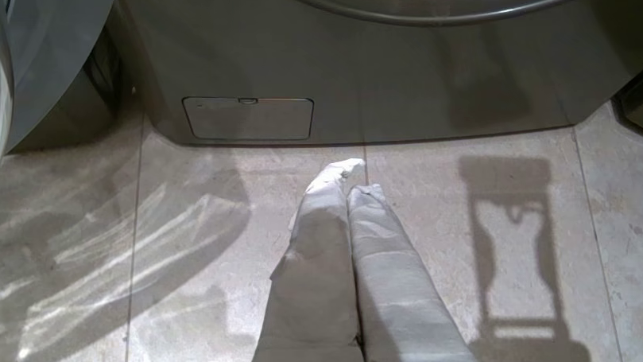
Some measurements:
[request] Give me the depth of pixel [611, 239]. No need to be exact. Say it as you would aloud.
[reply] seven hundred sixty-three millimetres
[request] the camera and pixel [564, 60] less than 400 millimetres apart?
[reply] no
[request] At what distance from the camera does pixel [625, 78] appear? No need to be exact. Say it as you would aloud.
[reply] six hundred ninety-six millimetres
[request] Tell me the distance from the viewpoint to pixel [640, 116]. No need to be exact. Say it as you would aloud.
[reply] seven hundred ninety-six millimetres
